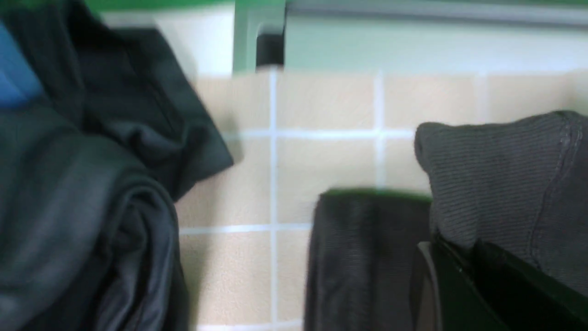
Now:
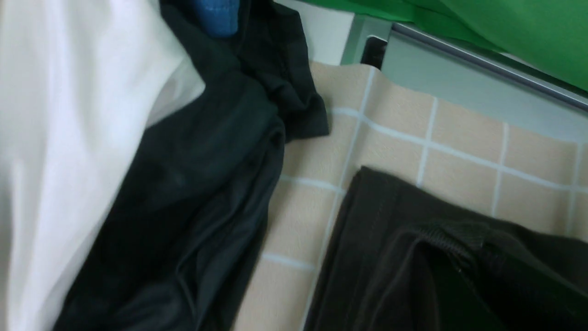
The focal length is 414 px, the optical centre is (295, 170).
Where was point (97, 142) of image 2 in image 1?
out of view
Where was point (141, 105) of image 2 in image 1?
out of view
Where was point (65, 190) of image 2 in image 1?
out of view
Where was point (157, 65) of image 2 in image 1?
out of view
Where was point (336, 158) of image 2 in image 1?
[254, 192]
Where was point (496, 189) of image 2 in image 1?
hidden
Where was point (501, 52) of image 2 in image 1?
out of view
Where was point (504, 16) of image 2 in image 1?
out of view
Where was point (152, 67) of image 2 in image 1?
out of view
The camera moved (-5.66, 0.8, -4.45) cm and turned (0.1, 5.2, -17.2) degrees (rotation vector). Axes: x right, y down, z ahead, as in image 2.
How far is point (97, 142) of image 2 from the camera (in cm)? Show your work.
Match in image 1: out of view, so can't triangulate
Depth by eye ≈ 13.5 cm
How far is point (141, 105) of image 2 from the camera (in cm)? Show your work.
Match in image 1: out of view, so can't triangulate
Depth by eye ≈ 13.7 cm
